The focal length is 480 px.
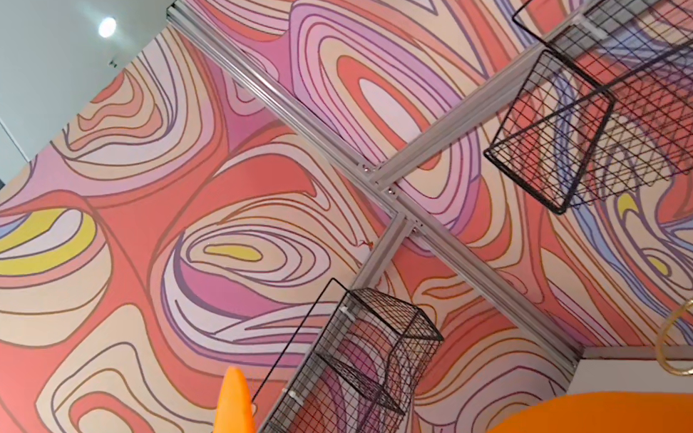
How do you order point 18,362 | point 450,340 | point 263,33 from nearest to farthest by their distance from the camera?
point 18,362, point 263,33, point 450,340

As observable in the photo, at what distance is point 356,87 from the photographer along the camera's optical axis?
31.29 inches

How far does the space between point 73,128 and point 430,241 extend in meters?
0.673

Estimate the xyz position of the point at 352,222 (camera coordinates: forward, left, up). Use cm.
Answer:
(90.4, -0.3, -0.8)

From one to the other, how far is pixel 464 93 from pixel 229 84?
0.425 m

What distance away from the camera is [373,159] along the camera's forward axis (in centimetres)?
90.9

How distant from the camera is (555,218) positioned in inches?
30.91

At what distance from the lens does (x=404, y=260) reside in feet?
3.048

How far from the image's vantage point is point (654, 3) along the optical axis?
0.506 m

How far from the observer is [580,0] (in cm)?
54.0

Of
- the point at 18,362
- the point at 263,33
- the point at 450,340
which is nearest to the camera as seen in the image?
the point at 18,362

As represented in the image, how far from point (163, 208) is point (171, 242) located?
57mm

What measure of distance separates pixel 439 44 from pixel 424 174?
25.2cm

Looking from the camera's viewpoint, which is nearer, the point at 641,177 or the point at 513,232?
the point at 641,177

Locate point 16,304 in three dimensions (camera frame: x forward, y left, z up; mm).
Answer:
(658, 508, -127)

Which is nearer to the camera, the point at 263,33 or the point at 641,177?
the point at 641,177

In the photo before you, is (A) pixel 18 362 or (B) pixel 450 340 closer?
(A) pixel 18 362

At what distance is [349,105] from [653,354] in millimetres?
589

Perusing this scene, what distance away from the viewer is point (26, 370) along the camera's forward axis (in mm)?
645

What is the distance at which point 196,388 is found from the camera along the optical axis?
733 millimetres

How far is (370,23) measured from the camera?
0.690m

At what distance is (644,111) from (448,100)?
224 mm

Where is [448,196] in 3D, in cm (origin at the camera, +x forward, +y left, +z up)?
(87.7, -16.5, 3.4)
